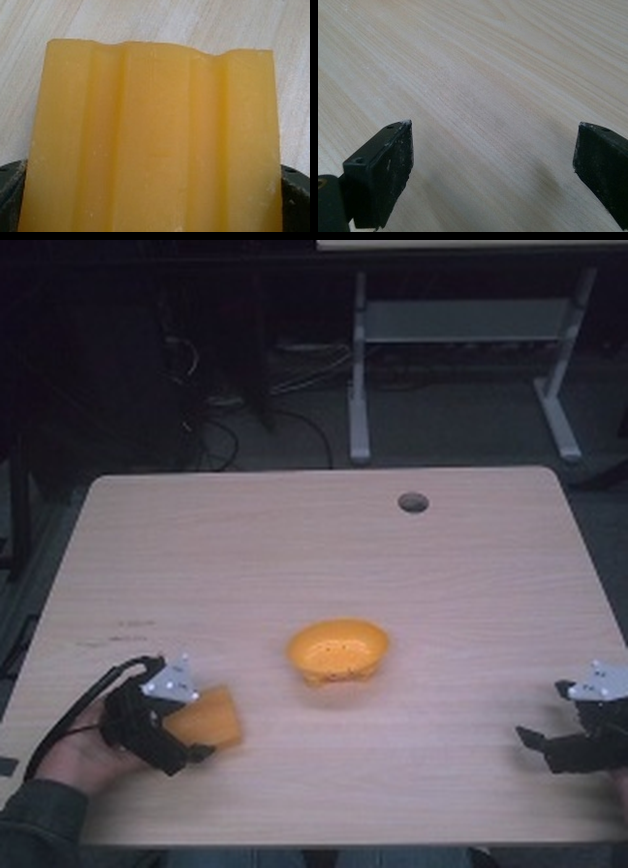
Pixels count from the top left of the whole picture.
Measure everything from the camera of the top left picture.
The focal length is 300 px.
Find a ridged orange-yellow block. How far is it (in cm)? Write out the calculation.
Pixel: (155, 180)
Opposite edges: (26, 181), (280, 181)
Span in pixels = 280 - 26 = 254 px
Physical span ~ 6.4 cm
Depth = focal length * physical span / span in pixels = 300 * 6.4 / 254 = 7.6 cm
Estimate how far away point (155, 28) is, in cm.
12.9
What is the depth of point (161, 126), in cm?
7.6
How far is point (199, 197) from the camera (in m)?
0.073
